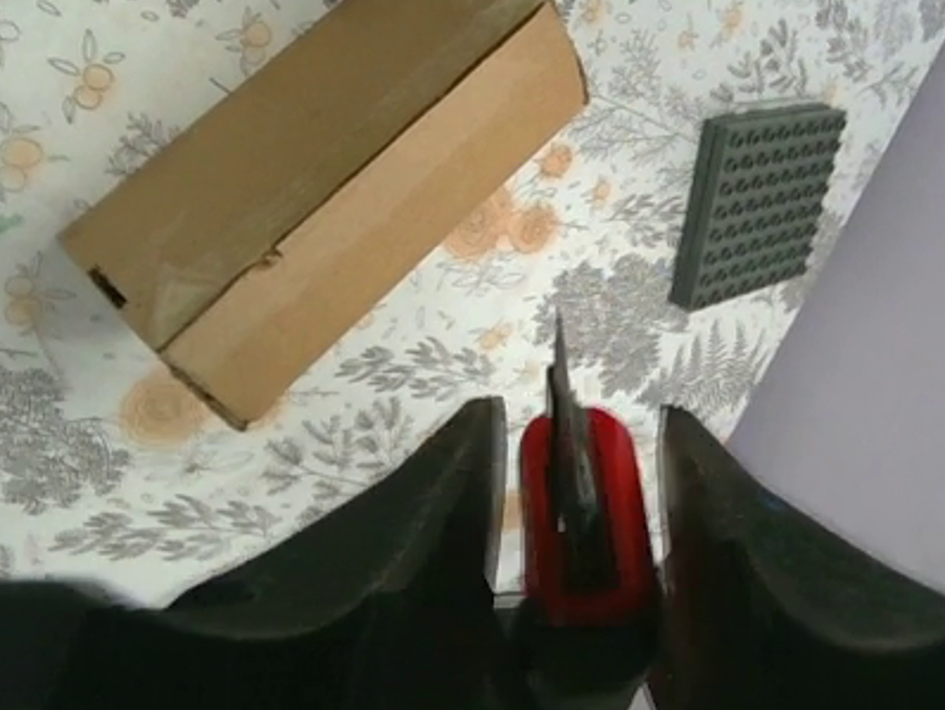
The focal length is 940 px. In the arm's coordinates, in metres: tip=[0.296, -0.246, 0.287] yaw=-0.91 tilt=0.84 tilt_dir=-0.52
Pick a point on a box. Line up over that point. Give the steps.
Box: at (297, 203)
Spot straight below the gripper: (9, 50)
Gap right in the image: about 0.047 m
Gap up in the image: about -0.040 m
Image right, in the arm's axes = (cos(yaw), sin(yaw)) = (cos(-0.91), sin(-0.91)) = (0.614, -0.790)
Image up, in the arm's axes = (-sin(yaw), cos(yaw)) = (0.790, 0.614)
Move = gap right * image right + gap up * image up = 0.047 * (0.614, -0.790) + (-0.040) * (0.790, 0.614) = (-0.003, -0.062) m
New position = tip + move = (0.296, -0.246) + (-0.003, -0.062) = (0.293, -0.308) m
Length of the move = sqrt((-0.003)^2 + (-0.062)^2) = 0.062 m
Lined up already (within 0.02 m)? 0.062 >= 0.02, so no
